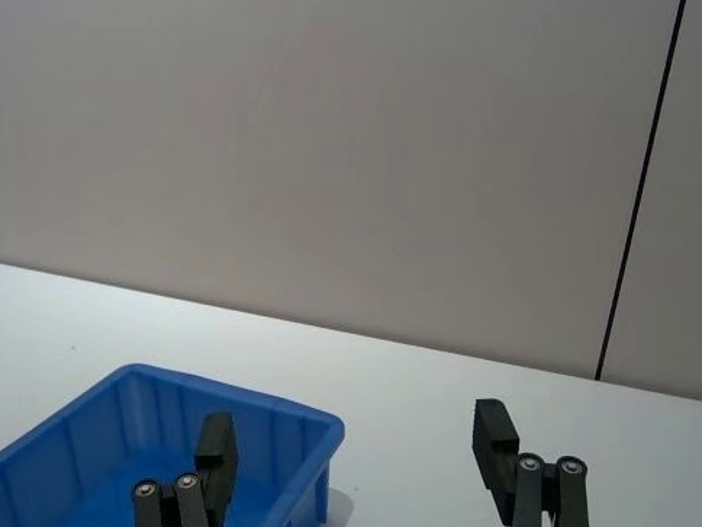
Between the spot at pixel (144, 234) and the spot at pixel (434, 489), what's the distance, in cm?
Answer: They're about 46.4 centimetres apart.
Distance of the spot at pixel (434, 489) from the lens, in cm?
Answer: Estimated at 40.8 centimetres.
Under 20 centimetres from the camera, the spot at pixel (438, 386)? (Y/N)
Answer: N.
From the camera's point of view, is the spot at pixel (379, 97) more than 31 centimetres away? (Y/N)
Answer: Y.
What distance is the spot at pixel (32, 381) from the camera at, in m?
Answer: I'd say 0.523 metres.
